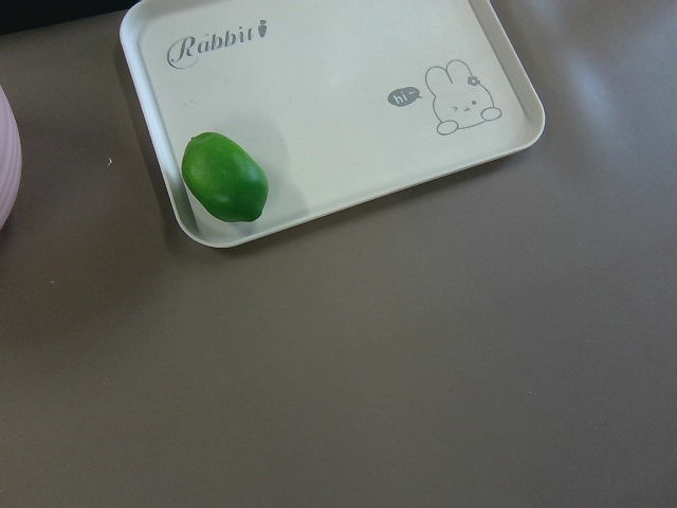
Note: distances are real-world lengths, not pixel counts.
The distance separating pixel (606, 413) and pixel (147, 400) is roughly 326 millimeters.
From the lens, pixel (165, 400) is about 334 millimeters away.
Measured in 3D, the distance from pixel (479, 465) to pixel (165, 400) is 220 millimeters.
